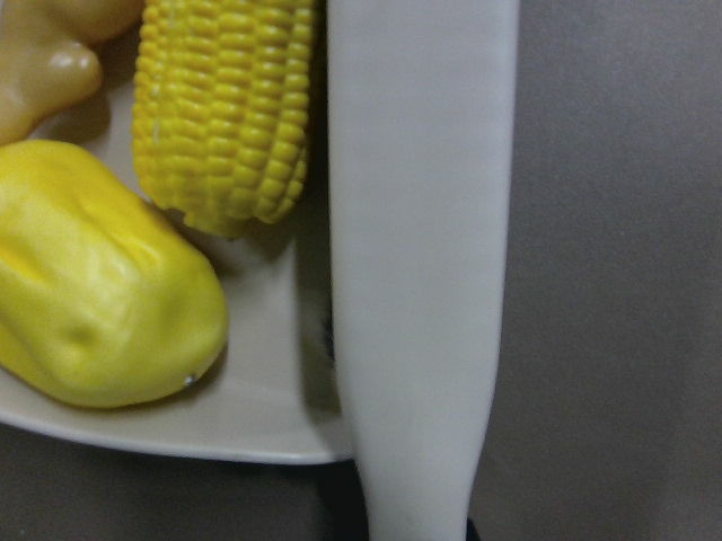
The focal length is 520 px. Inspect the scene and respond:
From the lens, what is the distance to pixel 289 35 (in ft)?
0.445

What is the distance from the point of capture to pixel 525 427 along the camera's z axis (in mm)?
168

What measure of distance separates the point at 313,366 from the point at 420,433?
6.6 cm

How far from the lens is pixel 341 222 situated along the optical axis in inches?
4.45

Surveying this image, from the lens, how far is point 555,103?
0.546ft

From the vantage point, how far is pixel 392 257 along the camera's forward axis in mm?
112

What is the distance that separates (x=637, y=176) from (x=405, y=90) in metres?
0.095

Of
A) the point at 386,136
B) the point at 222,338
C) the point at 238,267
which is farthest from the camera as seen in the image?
the point at 238,267

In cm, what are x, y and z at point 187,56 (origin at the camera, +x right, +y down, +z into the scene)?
(-4.5, -5.5, 13.5)

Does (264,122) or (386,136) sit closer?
(386,136)

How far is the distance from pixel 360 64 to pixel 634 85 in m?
0.102

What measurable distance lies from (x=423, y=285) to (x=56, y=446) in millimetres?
167

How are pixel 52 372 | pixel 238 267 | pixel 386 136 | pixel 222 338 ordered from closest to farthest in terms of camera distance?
pixel 386 136, pixel 52 372, pixel 222 338, pixel 238 267

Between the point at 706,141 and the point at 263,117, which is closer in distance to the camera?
the point at 263,117

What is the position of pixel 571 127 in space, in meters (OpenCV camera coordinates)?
(0.066, -0.045, 0.165)

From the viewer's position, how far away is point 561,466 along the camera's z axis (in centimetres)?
16.6

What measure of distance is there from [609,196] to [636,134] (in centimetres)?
2.1

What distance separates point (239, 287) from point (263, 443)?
5.5 centimetres

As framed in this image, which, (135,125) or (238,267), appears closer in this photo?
(135,125)

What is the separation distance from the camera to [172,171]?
0.461 ft

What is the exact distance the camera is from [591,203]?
0.540 feet

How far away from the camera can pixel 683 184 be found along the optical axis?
0.524 ft

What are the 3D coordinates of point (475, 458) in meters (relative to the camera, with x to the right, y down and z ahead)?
(0.027, 0.045, 0.123)
